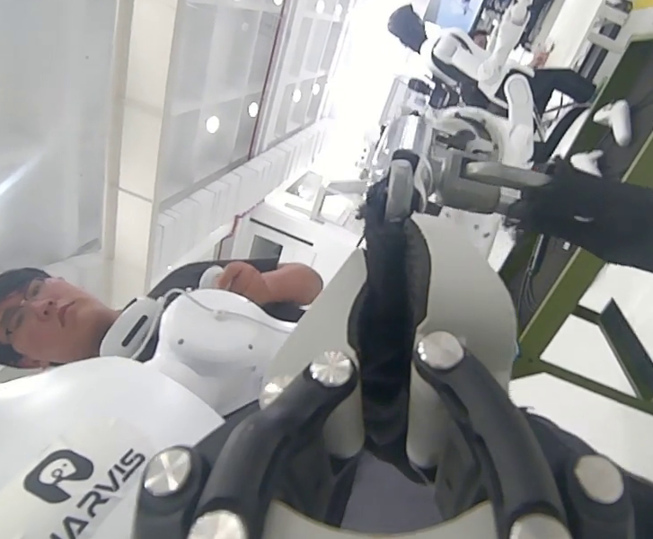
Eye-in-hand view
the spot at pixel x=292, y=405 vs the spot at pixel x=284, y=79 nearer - The spot at pixel x=292, y=405.
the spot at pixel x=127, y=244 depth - 5.57 m.
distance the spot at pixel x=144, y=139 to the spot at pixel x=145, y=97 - 0.46 m.
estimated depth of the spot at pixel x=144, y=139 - 5.01 m.
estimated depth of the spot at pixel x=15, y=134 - 4.27 m.
